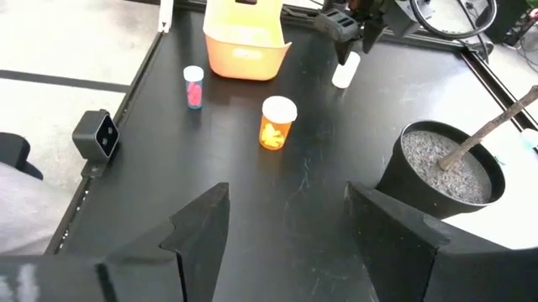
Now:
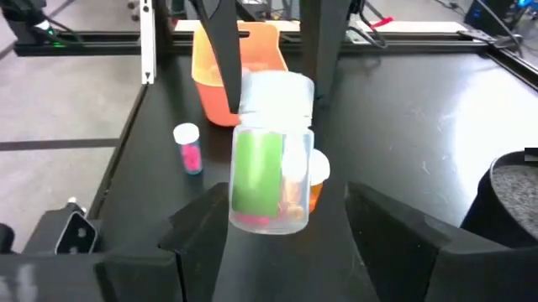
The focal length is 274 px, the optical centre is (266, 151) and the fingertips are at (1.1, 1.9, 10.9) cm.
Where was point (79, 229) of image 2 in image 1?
[108, 127]
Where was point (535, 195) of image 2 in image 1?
[430, 151]
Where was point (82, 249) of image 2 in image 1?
[109, 143]
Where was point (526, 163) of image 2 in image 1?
[435, 131]
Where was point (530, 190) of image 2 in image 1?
[429, 148]
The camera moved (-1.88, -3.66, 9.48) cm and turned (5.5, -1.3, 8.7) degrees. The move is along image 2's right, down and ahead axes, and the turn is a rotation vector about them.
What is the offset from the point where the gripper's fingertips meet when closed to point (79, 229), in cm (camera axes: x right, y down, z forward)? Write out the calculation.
In image 1: (108, 127)
Lens distortion: small
Corrected for the turn = (108, 127) rotated by (-5.5, 1.3, -8.7) degrees = (116, 177)
Shift in y = 177 − 229 = -52 px
Pixels from centre = 177 − 151 = 26 px
Depth = (focal length × move down − pixels from centre × move ahead) / shift = (274 × (-3.66) − 26 × 9.48) / (-52) = (-1002.84 − 246.48) / (-52) = -1249.32 / (-52) = 24.0 cm
Right of the camera ≈ -16.6 cm
Down from the camera ≈ 7.0 cm
From the fingertips = (right, down, depth) − fingertips = (-16.6, 7.0, 24.0) − (1.1, 1.9, 10.9) = (-17.7, 5.1, 13.1) cm
Between the fingers? no
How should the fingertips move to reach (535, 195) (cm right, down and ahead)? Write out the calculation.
In image 1: (430, 151)
Lens distortion: small
Corrected for the turn = (430, 151) rotated by (-5.5, 1.3, -8.7) degrees = (439, 152)
Shift in x = 439 − 535 = -96 px
Pixels from centre = 439 − 266 = 173 px
Depth = (focal length × move right − pixels from centre × move ahead) / shift = (274 × (-1.88) − 173 × 9.48) / (-96) = (-515.12 − 1640.04) / (-96) = -2155.16 / (-96) = 22.4 cm
Right of the camera ≈ 22.3 cm
Down from the camera ≈ 3.7 cm
From the fingertips = (right, down, depth) − fingertips = (22.3, 3.7, 22.4) − (1.1, 1.9, 10.9) = (21.2, 1.8, 11.5) cm
Between the fingers? no
